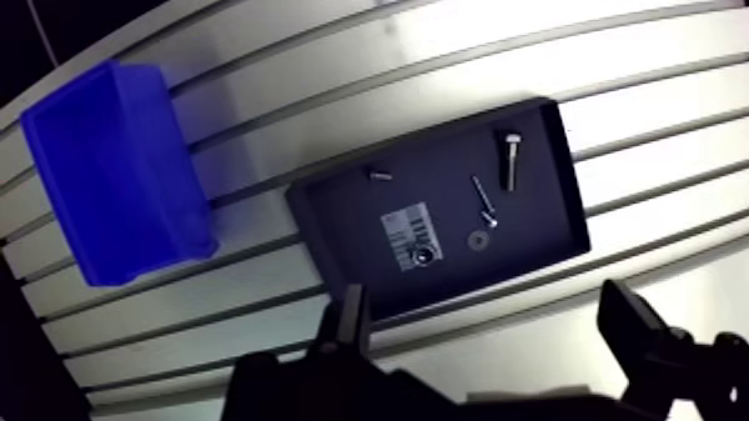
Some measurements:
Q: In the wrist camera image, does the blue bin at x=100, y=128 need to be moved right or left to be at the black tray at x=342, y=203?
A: right
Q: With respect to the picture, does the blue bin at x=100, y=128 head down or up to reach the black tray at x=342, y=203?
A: down
